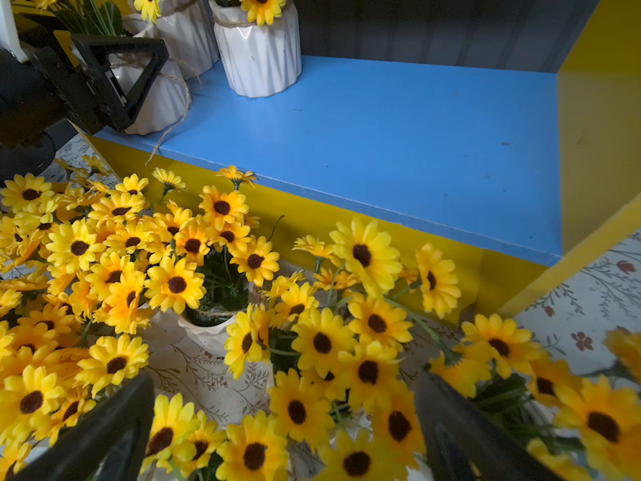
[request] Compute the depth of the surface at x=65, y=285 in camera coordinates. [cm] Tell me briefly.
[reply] From the viewpoint of this photo, the surface at x=65, y=285 is 19.1 cm away.
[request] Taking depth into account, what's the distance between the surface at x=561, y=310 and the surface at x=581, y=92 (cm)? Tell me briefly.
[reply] The straight-line distance between the surface at x=561, y=310 and the surface at x=581, y=92 is 19.8 cm.
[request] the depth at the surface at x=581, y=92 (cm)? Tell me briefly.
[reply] The z-distance from the camera to the surface at x=581, y=92 is 22.2 cm.
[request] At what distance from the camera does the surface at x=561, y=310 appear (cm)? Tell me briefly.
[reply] Relative to the camera, the surface at x=561, y=310 sits at a depth of 31.0 cm.
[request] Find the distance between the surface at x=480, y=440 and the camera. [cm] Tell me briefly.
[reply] The estimated depth of the surface at x=480, y=440 from the camera is 7.3 cm.
